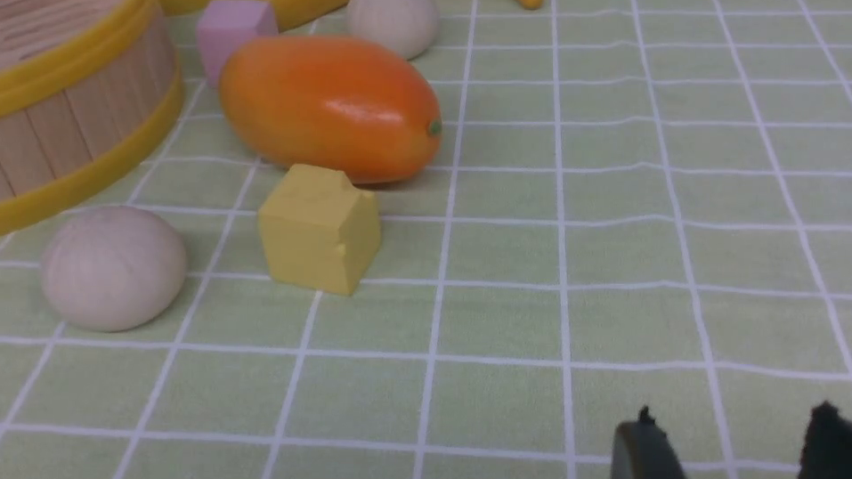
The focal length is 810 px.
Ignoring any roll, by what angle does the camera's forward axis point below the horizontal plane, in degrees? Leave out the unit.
40
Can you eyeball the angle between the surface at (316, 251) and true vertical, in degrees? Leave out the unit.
1
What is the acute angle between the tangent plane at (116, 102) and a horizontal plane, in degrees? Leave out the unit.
87
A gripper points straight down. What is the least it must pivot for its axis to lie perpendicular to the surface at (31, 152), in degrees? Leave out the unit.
90
